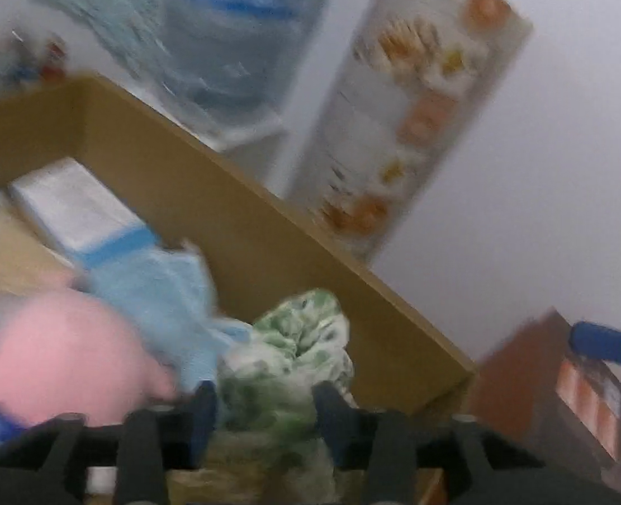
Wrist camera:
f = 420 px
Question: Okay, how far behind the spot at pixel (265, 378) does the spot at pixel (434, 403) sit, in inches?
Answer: 4.5 in

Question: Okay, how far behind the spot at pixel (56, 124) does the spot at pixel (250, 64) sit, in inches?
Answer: 14.5 in

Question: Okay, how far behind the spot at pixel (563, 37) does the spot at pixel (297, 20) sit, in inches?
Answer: 5.3 in

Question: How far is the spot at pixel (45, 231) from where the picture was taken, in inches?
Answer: 11.3 in

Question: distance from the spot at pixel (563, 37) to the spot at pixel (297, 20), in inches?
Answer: 17.9 in

